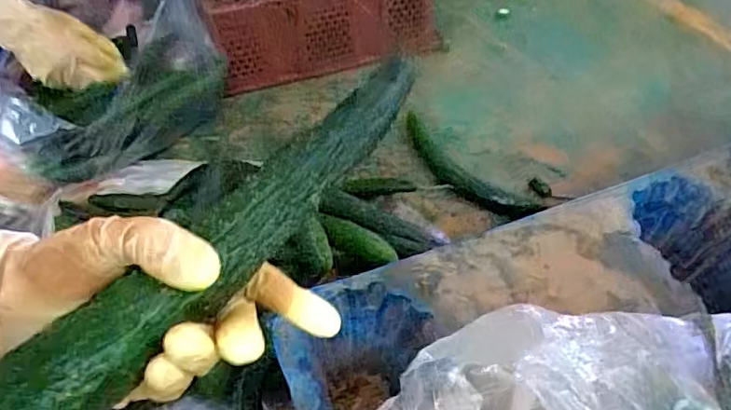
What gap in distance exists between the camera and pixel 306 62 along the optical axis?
1.105 m

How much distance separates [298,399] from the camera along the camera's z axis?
1.710 feet

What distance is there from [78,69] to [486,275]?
0.513 m

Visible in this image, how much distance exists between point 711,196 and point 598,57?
49.5cm

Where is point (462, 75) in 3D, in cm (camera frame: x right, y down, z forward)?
(18.8, -25.3, 109.7)

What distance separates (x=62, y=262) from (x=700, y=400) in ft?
1.293

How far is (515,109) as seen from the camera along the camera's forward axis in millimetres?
1022

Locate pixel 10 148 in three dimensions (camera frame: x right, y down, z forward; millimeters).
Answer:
(-455, -72, 722)

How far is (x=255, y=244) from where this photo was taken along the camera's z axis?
0.257 meters

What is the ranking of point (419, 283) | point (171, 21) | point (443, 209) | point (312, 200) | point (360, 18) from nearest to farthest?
point (312, 200)
point (419, 283)
point (443, 209)
point (171, 21)
point (360, 18)

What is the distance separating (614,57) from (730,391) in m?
0.857

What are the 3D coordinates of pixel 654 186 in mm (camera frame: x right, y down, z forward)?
(364, -23, 711)

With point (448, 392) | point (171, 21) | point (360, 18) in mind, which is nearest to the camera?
point (448, 392)

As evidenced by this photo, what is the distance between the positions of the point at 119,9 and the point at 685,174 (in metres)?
0.958

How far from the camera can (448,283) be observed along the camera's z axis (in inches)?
23.62

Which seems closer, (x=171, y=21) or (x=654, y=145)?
(x=654, y=145)

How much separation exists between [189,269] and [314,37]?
92.9cm

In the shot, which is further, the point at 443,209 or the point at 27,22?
the point at 443,209

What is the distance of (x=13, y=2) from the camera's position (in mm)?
621

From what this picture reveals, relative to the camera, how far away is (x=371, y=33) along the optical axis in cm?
116.4

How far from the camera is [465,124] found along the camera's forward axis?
0.999m

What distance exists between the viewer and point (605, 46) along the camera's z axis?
113.2 centimetres
